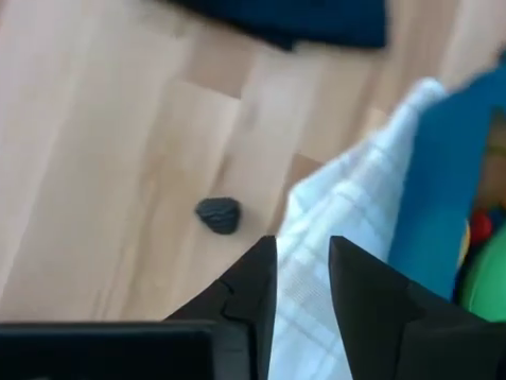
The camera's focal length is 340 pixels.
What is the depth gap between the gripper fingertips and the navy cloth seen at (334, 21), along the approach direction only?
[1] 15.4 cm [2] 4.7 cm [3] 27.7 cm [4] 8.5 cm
1
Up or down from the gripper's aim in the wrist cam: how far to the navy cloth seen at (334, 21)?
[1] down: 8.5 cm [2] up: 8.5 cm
2
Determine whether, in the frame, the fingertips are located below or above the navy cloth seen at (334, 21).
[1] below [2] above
1
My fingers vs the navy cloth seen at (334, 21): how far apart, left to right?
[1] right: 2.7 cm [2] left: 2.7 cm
1
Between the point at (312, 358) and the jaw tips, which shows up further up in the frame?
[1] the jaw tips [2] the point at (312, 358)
1
